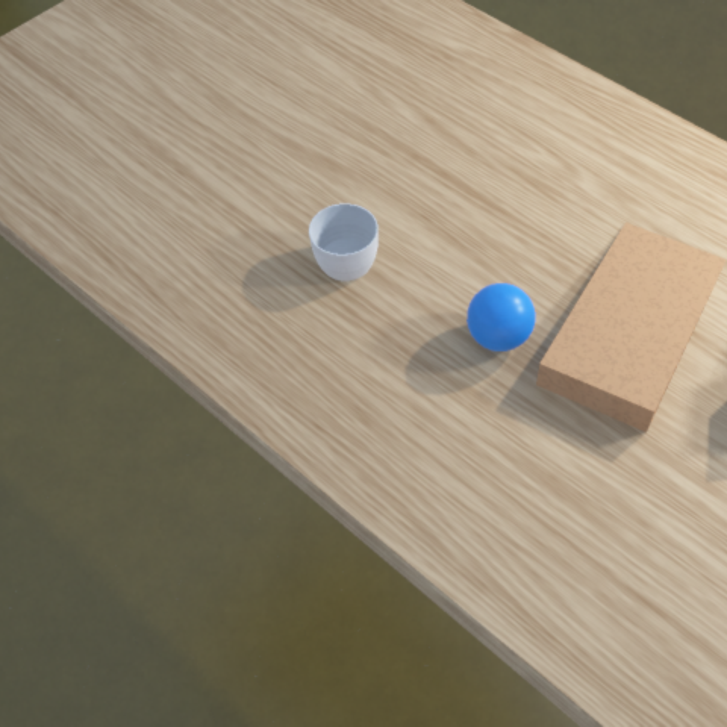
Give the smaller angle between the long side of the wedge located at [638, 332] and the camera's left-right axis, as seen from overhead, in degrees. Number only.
60
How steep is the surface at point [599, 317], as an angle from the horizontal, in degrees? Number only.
9
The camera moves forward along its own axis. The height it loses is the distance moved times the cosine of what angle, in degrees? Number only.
34
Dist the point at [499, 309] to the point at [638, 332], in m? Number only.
0.123
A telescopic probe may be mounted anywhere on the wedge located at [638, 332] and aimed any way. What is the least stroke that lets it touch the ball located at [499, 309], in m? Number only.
0.020
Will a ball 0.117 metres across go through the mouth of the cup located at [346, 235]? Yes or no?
No.
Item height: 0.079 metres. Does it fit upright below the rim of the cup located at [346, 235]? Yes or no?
No.
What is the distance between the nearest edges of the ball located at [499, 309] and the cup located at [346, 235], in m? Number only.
0.100
